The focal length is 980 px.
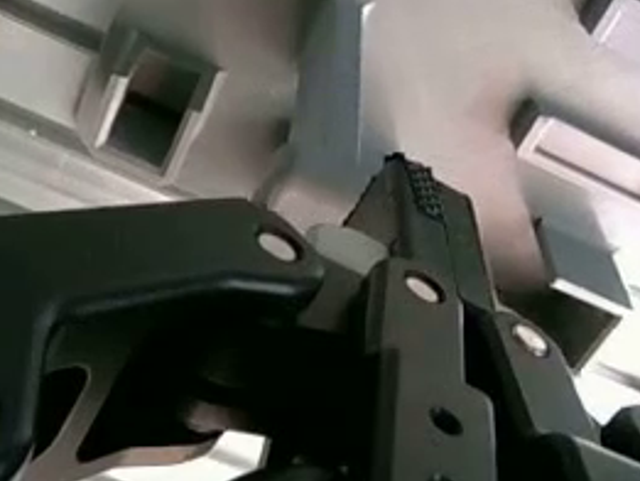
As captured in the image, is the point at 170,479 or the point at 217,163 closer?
the point at 217,163

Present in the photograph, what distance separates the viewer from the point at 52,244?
0.327 ft

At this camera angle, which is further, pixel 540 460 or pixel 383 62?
pixel 383 62

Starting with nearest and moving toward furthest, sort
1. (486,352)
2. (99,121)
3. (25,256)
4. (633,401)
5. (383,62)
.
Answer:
(25,256) < (486,352) < (99,121) < (383,62) < (633,401)

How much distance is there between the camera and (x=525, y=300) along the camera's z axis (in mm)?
381

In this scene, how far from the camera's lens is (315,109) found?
258 mm

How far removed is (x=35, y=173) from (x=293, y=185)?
0.192 m

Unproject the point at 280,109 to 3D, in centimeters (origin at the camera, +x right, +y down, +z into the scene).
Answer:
(-1.4, -4.6, 34.6)

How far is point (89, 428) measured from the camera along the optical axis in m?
0.104

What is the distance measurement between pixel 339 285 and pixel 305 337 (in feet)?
0.044

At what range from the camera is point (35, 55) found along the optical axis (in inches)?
13.63

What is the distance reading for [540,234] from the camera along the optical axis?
360mm

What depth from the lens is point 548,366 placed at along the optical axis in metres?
0.124

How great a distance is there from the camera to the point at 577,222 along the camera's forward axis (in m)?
0.366

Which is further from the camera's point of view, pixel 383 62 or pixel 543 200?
pixel 543 200

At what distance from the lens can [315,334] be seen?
115 mm

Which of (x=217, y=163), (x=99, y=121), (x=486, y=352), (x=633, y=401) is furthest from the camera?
(x=633, y=401)

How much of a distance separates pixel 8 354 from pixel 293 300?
1.52 inches

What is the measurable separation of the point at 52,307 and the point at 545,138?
271mm

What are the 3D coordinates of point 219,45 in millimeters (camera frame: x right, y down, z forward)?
(-34, -66, 337)

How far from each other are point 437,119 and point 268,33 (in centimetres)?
6.6

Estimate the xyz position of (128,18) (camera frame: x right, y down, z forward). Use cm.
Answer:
(-6.4, -7.5, 33.3)

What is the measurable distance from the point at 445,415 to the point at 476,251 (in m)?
0.053
